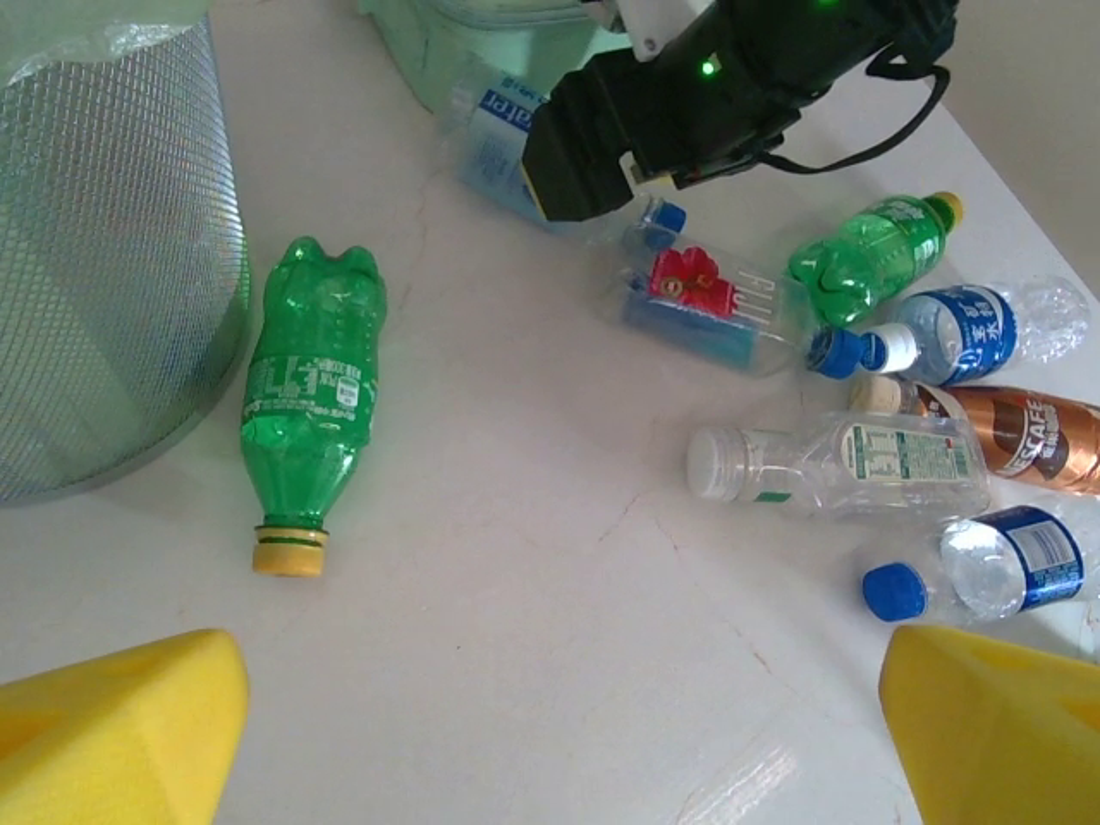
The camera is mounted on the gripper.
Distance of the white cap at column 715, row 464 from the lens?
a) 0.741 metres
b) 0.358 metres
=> b) 0.358 metres
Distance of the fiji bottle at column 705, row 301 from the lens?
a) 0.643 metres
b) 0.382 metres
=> b) 0.382 metres
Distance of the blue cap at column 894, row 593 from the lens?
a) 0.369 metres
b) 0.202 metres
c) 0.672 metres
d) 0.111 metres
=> a) 0.369 metres
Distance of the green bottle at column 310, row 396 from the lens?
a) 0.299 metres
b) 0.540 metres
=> a) 0.299 metres
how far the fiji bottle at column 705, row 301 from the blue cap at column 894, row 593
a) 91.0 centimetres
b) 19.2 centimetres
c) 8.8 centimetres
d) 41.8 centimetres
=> b) 19.2 centimetres
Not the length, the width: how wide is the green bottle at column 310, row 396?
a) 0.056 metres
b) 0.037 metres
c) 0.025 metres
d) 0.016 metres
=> a) 0.056 metres
